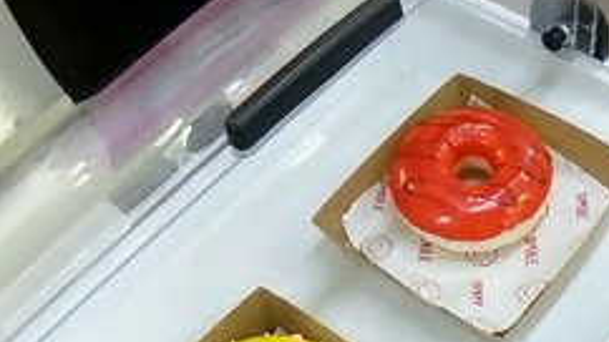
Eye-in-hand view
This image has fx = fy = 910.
The physical width of the red-iced donut comes out to 4 inches.
